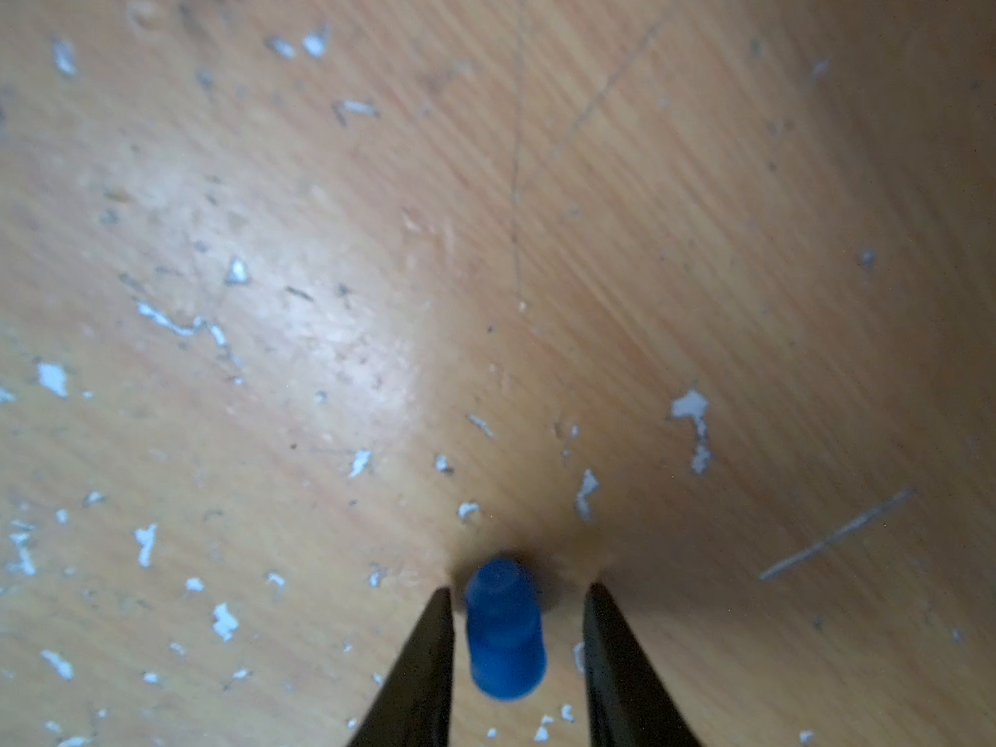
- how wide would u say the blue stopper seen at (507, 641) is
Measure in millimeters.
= 14
